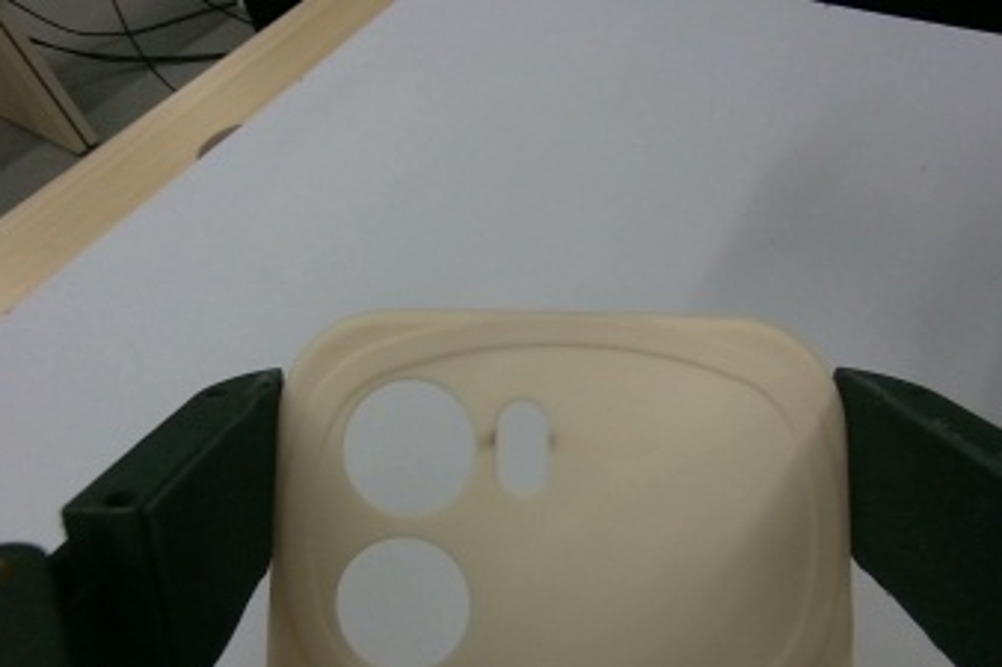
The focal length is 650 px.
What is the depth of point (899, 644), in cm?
19.2
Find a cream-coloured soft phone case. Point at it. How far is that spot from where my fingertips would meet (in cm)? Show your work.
Where the fingertips would meet: at (555, 398), depth ≈ 11.4 cm
Cream-coloured soft phone case: at (629, 541), depth ≈ 8.2 cm
Forward = object depth - fingertip depth = 8.2 - 11.4 = -3.2 cm
Right of the fingertips ≈ 0.7 cm
Down from the fingertips ≈ 1.6 cm
Straight-line distance = √(forward² + right² + down²) = √((-3.2)² + 0.7² + 1.6²) = 3.6 cm
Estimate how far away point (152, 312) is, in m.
0.291
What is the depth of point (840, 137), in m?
0.319
